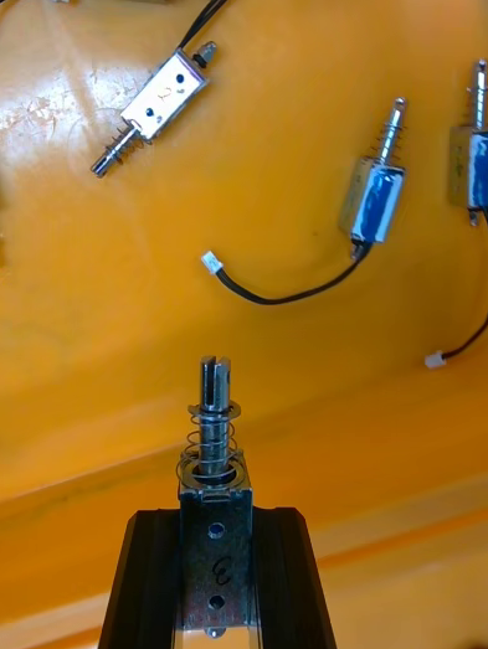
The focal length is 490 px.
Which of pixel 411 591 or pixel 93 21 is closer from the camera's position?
pixel 93 21

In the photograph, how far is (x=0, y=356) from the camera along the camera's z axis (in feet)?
0.68

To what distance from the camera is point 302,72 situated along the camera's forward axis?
17.8cm

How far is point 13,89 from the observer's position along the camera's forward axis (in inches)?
6.61

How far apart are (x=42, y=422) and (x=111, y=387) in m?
0.04

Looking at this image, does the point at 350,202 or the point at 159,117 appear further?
the point at 350,202

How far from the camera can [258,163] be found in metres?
0.19

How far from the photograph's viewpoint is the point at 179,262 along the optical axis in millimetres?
200

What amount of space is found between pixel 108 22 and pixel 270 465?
0.595 feet

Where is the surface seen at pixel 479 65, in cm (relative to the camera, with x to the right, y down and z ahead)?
(8.7, -9.6, 17.7)

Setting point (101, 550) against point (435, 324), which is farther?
point (435, 324)

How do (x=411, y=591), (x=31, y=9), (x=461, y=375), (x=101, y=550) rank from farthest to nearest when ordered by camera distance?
1. (x=411, y=591)
2. (x=461, y=375)
3. (x=101, y=550)
4. (x=31, y=9)

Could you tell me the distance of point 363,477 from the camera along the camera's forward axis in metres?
0.19

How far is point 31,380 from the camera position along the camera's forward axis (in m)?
0.21

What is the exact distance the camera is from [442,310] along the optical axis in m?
0.22

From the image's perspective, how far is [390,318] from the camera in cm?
22.1

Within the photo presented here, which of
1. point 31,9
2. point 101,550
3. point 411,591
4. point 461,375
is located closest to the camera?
point 31,9

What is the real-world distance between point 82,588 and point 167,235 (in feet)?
0.45

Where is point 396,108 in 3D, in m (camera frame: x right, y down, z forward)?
(0.057, -0.080, 0.178)

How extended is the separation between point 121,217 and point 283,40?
9.0cm

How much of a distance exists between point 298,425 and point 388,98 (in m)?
0.14

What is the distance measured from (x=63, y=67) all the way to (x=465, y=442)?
0.20 m

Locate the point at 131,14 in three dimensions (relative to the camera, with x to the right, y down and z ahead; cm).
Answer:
(-4.0, -11.0, 16.3)
